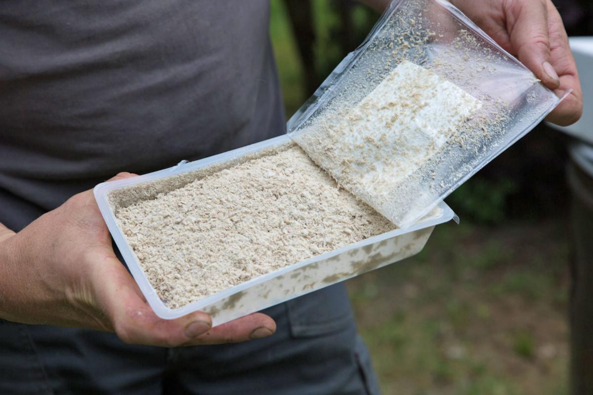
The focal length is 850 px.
### Could a parallel gripper set to 24 cm close around the clear plastic container at pixel (272, 281)? (yes/no)
yes

### Can you tell how far the clear plastic container at pixel (272, 281) is from the camera?
approx. 53.9 cm

